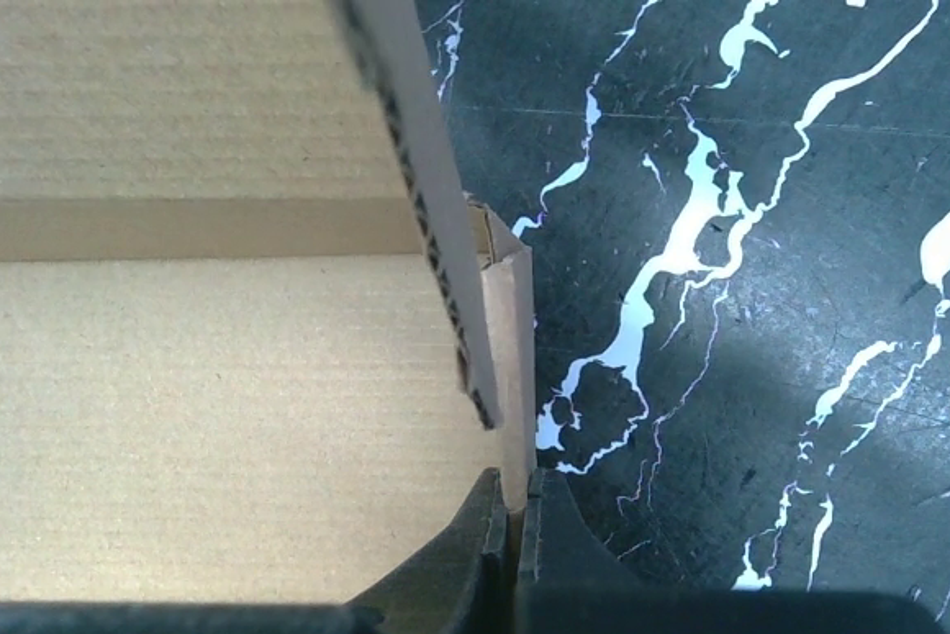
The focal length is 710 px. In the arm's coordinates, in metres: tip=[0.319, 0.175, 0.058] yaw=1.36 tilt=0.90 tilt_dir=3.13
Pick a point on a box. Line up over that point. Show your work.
Box: pixel (189, 393)
Spot straight below the gripper: (565, 467)
Gap right in the image ≈ -0.090 m
Gap up in the image ≈ 0.020 m
Image right, in the arm's axes = (cos(yaw), sin(yaw)) = (cos(1.36), sin(1.36)) = (0.209, 0.978)
Image up, in the arm's axes = (-sin(yaw), cos(yaw)) = (-0.978, 0.209)
Move = gap right · image right + gap up · image up = -0.090 · (0.209, 0.978) + 0.020 · (-0.978, 0.209) = (-0.038, -0.084) m
Goal = tip + move = (0.319, 0.175) + (-0.038, -0.084) = (0.281, 0.091) m
Distance to move = √((-0.038)² + (-0.084)²) = 0.092 m
Already lined up (within 0.02 m)? 0.092 ≥ 0.02, so no
